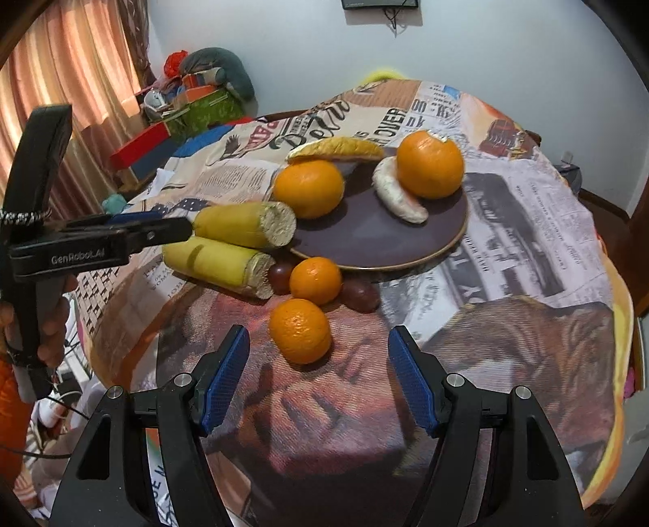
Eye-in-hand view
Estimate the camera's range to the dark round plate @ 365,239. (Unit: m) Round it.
0.20 m

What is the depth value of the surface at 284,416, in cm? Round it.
12 cm

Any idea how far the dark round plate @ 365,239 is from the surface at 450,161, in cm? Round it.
10 cm

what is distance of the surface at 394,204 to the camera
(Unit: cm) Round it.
20 cm

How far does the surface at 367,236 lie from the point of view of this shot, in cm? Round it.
21 cm

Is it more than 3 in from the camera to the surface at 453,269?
Yes

